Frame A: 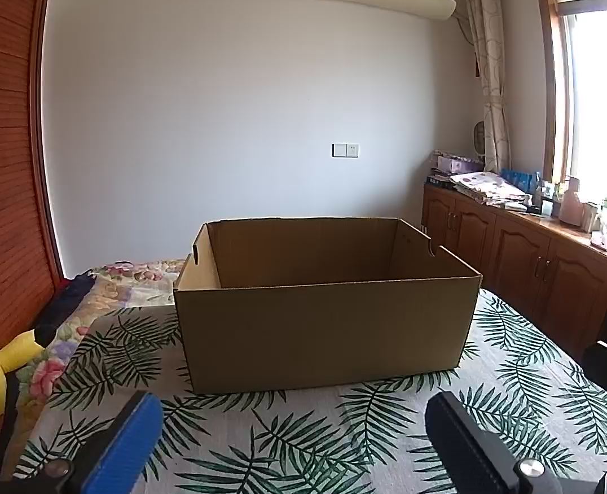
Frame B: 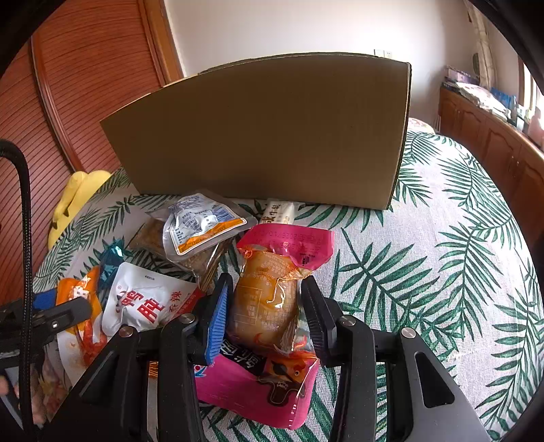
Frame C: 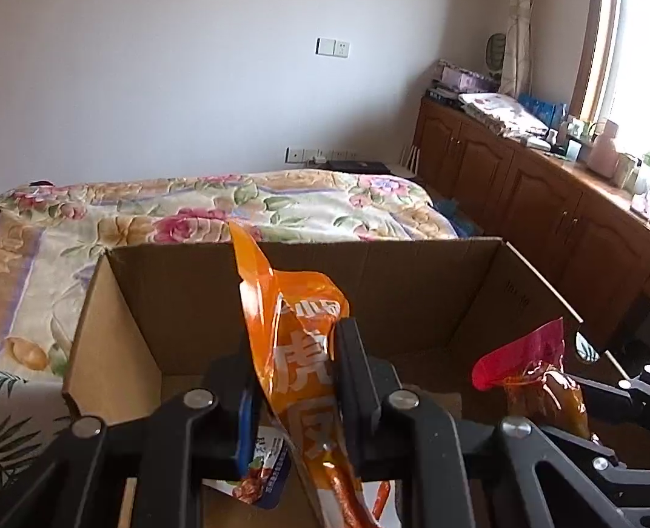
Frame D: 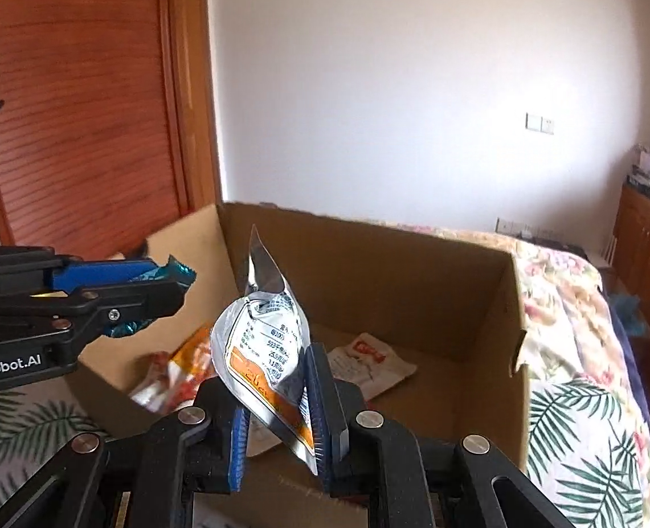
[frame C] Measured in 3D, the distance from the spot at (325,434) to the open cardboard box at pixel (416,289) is 21.0 cm.
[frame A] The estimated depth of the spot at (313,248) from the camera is 53.5 cm.
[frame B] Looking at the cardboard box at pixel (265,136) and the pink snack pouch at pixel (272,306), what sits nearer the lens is the pink snack pouch.
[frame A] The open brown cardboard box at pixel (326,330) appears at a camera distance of 31.6 cm.
